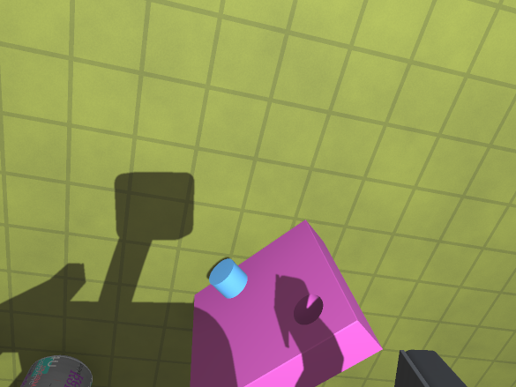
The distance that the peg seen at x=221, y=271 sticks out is 1.6 centimeters.
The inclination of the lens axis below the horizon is 63°.
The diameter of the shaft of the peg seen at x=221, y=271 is 2.2 centimeters.
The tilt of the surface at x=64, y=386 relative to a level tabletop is 90°.
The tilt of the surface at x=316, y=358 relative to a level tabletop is 0°.
